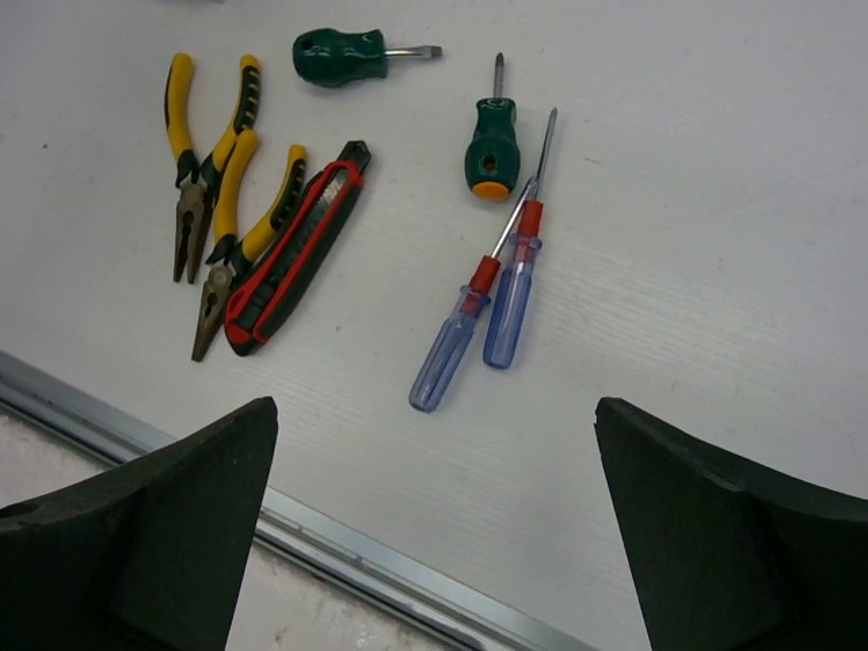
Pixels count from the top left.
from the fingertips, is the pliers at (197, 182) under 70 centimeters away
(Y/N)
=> Y
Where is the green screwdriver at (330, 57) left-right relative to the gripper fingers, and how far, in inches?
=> Something like 2.6 inches to the left.
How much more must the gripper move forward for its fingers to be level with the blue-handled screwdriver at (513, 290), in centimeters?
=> 14.5 centimeters or so.
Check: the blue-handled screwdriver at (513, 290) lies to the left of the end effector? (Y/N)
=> N
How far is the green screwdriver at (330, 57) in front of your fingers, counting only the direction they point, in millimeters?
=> I'd say 272 millimeters.
